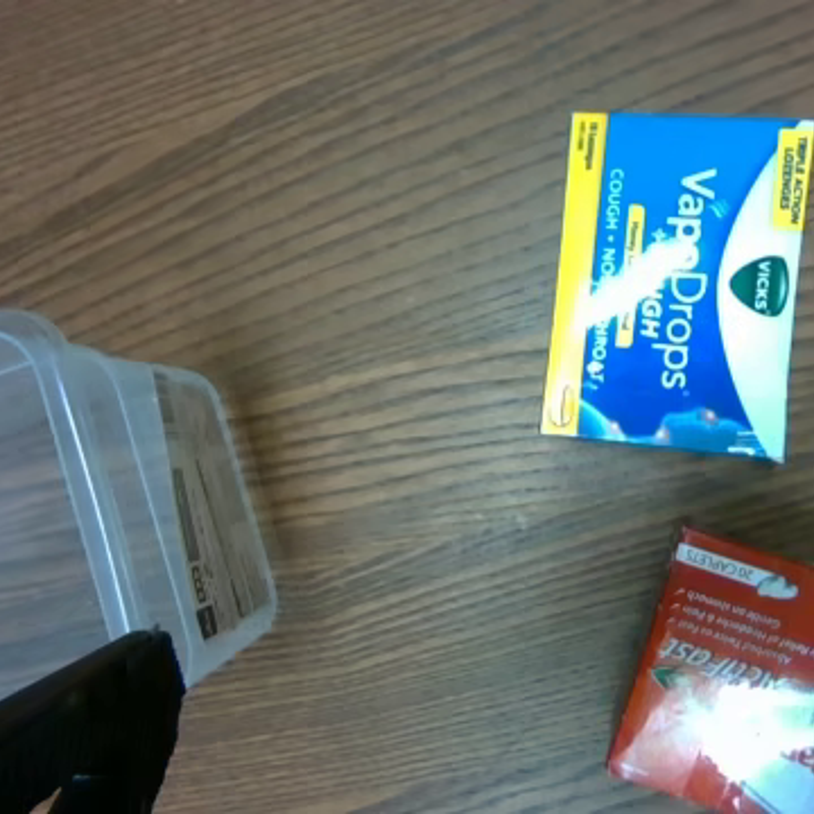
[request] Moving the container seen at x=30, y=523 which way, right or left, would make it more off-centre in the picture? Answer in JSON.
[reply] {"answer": "left"}
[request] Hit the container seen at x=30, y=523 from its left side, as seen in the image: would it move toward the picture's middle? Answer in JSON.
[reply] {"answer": "yes"}
